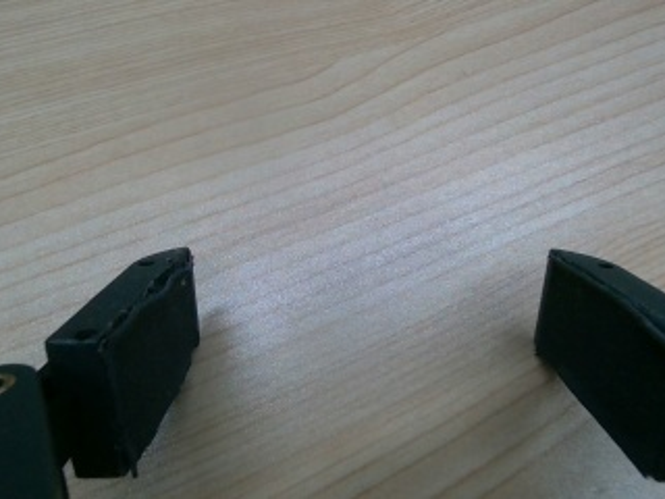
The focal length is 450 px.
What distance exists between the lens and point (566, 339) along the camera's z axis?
0.271 feet

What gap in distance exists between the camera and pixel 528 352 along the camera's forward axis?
0.338ft

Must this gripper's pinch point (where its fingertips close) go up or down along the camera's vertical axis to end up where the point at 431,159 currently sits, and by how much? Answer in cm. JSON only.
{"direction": "up", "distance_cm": 3.3}

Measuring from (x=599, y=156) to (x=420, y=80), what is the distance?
5.7 centimetres

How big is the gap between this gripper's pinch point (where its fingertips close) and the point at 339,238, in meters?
0.012

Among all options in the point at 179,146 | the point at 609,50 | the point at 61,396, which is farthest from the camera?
the point at 609,50

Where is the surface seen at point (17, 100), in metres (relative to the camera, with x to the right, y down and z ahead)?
(-0.098, -0.046, 0.138)

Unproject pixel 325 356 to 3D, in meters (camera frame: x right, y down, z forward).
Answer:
(-0.002, 0.024, 0.102)

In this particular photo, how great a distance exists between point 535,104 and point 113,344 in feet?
0.440

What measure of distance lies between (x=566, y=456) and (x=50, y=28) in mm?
199

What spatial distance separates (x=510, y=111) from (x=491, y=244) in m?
0.048

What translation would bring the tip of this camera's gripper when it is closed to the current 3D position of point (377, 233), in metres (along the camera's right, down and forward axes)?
(0.005, -0.012, 0.004)

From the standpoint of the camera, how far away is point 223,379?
99 millimetres

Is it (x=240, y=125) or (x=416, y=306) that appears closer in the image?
(x=416, y=306)

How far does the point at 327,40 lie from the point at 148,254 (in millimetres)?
93

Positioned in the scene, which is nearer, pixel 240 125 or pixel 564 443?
pixel 564 443

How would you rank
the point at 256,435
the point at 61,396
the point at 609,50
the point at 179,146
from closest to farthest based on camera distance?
the point at 61,396
the point at 256,435
the point at 179,146
the point at 609,50

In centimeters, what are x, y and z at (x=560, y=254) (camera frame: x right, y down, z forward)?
(4.2, 0.1, 8.5)

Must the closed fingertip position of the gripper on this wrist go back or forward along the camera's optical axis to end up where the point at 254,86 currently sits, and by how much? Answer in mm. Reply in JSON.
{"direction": "forward", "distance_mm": 28}

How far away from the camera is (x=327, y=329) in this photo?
10.5 centimetres

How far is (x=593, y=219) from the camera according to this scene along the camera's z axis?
120mm

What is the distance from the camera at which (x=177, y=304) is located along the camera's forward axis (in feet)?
0.264

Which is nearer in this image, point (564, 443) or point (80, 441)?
point (80, 441)

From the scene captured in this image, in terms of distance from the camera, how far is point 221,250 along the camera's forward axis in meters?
0.114

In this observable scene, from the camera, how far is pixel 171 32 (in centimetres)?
15.4

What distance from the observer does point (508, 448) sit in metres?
0.094

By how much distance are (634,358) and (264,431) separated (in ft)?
0.225
